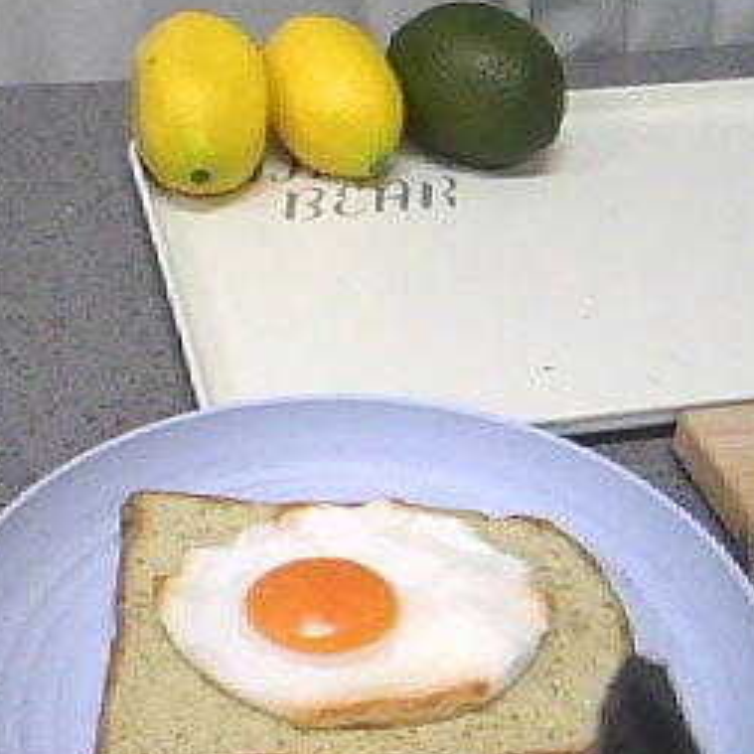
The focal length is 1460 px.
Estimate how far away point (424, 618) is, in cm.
38.7
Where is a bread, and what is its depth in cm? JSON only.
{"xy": [183, 752], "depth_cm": 36.3}
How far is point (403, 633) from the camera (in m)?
0.383
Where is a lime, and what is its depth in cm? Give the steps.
Pixel: (481, 75)
Opposite edges: (403, 84), (564, 84)
Size in the image = 564 - 403 = 161 px
Physical size ~ 7.1 cm
Depth = focal length * physical size / size in the image = 1460 * 7.1 / 161 = 64.4 cm
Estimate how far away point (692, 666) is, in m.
0.406
